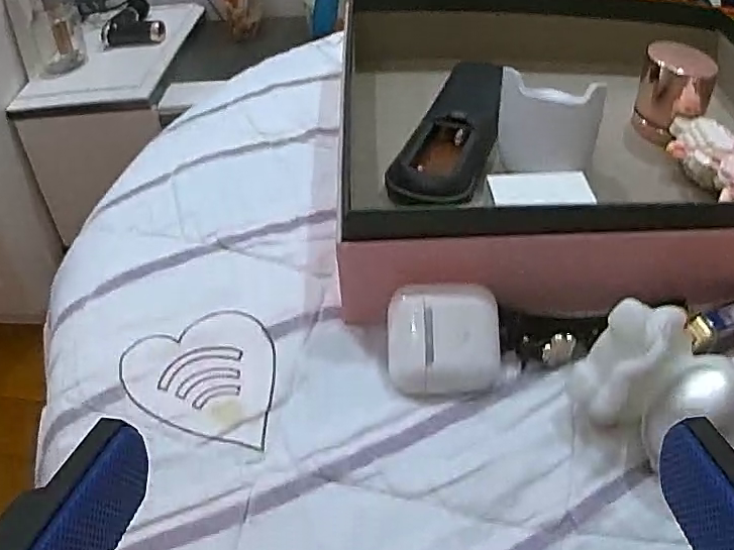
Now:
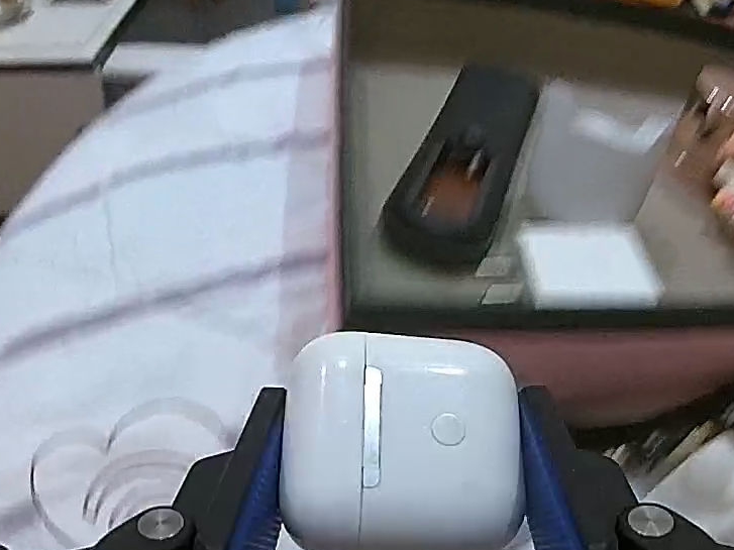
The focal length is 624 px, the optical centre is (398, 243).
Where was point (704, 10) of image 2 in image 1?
[716, 1]
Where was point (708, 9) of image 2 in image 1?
[720, 0]
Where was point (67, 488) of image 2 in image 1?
[147, 373]
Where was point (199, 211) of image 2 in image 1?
[246, 185]
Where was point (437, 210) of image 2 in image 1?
[428, 169]
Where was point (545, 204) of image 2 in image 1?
[514, 160]
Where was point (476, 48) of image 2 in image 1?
[468, 48]
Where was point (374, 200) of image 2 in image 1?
[381, 168]
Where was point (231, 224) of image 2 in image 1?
[271, 192]
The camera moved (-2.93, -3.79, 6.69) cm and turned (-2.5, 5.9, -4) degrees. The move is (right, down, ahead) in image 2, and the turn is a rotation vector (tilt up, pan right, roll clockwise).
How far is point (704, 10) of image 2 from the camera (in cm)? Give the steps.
In image 1: (716, 1)
Lens distortion: too large to triangulate
Estimated depth ≈ 99.1 cm
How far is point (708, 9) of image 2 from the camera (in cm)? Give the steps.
In image 1: (720, 0)
Lens distortion: too large to triangulate
Estimated depth ≈ 100.0 cm
